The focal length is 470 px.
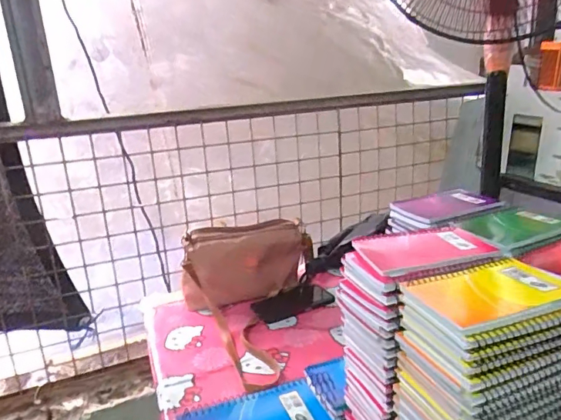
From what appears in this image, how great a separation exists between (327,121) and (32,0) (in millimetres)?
624

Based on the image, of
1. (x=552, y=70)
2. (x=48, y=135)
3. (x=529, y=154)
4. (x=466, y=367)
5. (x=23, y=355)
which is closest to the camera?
(x=466, y=367)

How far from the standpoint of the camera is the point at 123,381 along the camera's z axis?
105.9 cm

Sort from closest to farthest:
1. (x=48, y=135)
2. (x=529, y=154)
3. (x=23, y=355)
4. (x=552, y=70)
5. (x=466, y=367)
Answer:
(x=466, y=367) → (x=48, y=135) → (x=23, y=355) → (x=552, y=70) → (x=529, y=154)

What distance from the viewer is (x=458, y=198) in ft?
2.16

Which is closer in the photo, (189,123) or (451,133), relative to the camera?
(189,123)

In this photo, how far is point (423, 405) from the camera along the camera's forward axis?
15.95 inches

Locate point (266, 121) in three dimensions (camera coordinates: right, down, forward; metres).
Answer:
(-0.032, -0.198, 1.045)

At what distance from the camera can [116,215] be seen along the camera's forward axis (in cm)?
97.6

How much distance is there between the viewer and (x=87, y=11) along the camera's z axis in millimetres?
1025

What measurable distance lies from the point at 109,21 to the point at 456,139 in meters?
0.91

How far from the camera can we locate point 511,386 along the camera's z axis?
362 millimetres

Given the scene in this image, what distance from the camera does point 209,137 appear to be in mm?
1002

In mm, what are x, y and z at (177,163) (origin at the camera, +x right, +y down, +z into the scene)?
(-221, -100, 1005)

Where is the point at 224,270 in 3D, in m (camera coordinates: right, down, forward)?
(-0.113, 0.122, 0.942)

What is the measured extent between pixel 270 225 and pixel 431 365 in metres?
0.61

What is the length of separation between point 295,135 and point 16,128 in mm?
559

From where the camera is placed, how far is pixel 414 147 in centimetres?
122.1

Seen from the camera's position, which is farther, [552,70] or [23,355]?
[552,70]

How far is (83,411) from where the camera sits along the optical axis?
99.2 cm

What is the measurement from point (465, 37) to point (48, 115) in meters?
0.76

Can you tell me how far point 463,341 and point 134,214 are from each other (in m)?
0.79

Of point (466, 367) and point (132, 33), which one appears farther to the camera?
point (132, 33)
